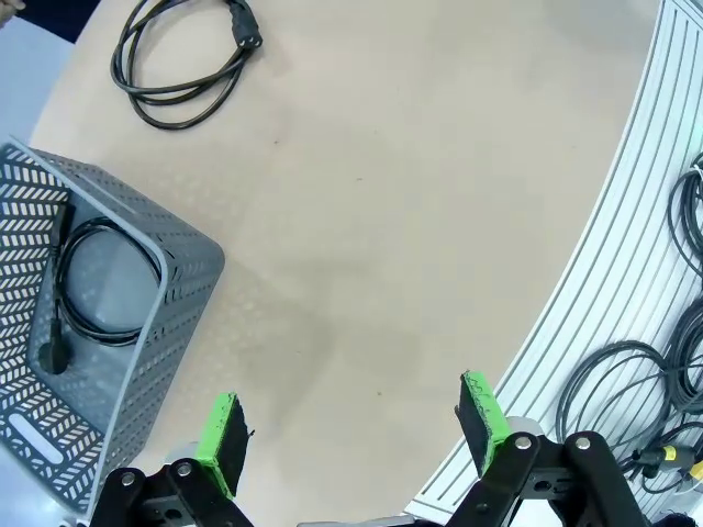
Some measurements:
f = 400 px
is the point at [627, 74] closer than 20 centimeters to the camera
No.
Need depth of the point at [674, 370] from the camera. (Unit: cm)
Approx. 45.4 centimeters.
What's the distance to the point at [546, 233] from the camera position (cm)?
Approx. 33.5 centimeters.
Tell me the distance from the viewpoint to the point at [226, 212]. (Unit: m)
Approx. 0.349 meters.
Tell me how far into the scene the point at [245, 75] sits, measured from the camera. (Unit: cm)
Approx. 33.2 centimeters.
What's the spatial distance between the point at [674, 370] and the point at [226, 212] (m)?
Approx. 0.657 meters.
